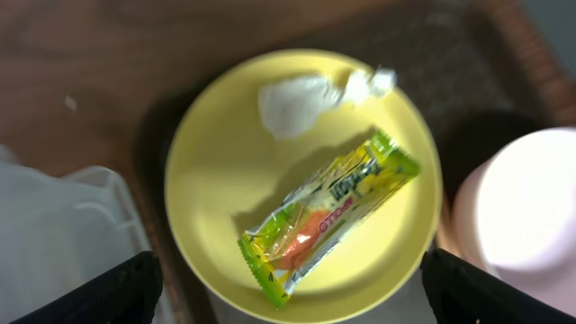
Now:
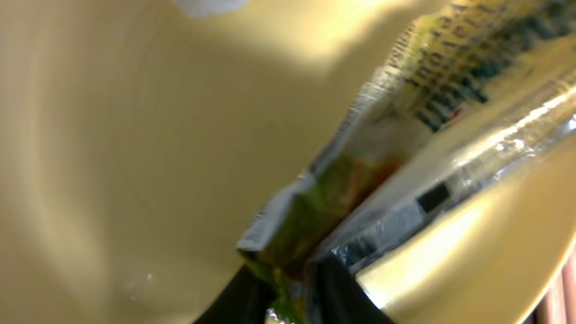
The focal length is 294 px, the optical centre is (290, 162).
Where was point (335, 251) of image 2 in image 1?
moved
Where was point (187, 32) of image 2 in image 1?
[282, 148]
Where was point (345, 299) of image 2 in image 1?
on the gripper
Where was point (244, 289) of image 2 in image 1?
on the gripper
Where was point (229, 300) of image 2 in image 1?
on the gripper
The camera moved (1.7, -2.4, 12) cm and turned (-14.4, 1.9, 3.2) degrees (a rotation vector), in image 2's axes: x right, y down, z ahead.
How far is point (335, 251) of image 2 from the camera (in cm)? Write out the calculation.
Match in image 1: it moved, so can't triangulate
Depth by eye ~ 7.8 cm
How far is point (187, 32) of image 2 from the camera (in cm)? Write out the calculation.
Match in image 1: (282, 148)
Lens distortion: small
Corrected for the turn = (282, 148) rotated by (14.4, -1.9, -3.2) degrees = (269, 72)
Shift in x = 269 - 187 = 82 px
Pixels from centre = 269 - 290 = -21 px
Depth = (focal length * move right - pixels from centre * move ahead) / shift = (294 * 1.7 - (-21) * 12) / 82 = (499.8 - (-252)) / 82 = 751.8 / 82 = 9.2 cm
